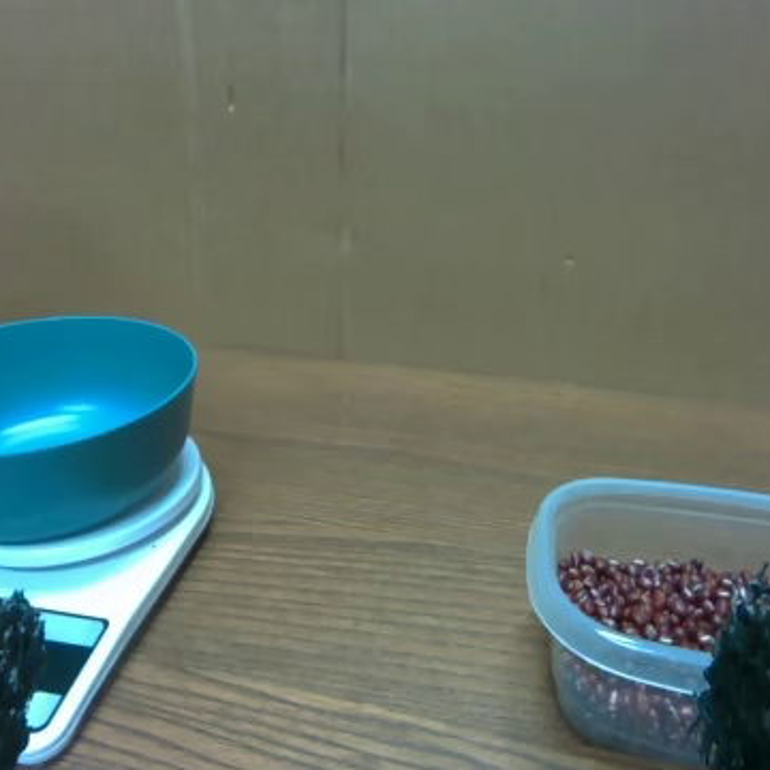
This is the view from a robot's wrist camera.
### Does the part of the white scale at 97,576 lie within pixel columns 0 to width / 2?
yes

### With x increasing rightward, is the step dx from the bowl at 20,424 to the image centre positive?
yes

